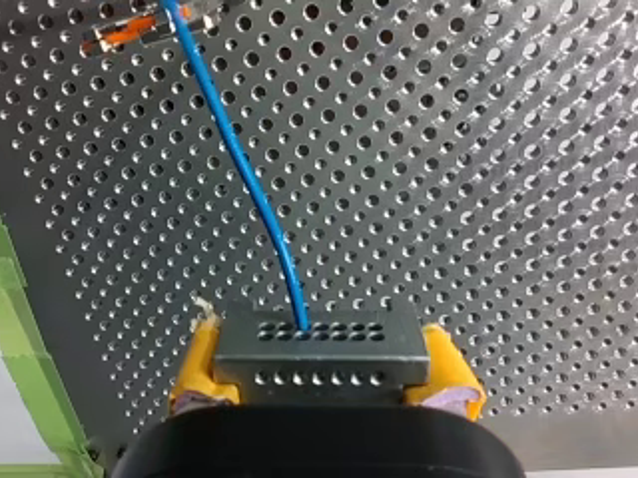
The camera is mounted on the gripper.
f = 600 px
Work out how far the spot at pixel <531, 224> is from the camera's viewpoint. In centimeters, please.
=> about 39.3 cm
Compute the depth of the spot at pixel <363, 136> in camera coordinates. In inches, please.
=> about 14.9 in
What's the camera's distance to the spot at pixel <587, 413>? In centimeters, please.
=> about 46.0 cm
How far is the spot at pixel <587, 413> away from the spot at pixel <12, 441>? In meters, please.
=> about 0.498 m
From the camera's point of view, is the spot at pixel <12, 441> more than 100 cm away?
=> no
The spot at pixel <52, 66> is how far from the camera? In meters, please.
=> about 0.376 m
